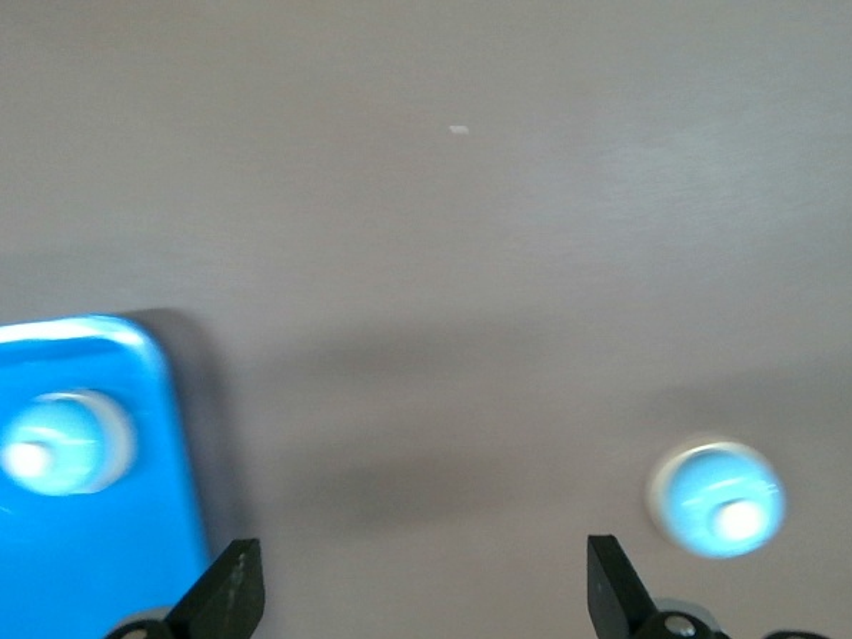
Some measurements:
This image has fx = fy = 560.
Relative to my fingertips, how far to the side is the small blue bell, in centimetres? Return JSON. Use signs: + is right. Answer: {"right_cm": 14}
how much further does the gripper need to advance to be level with the small blue bell
Report lengths in centimetres. Return JSON. Answer: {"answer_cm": 12}
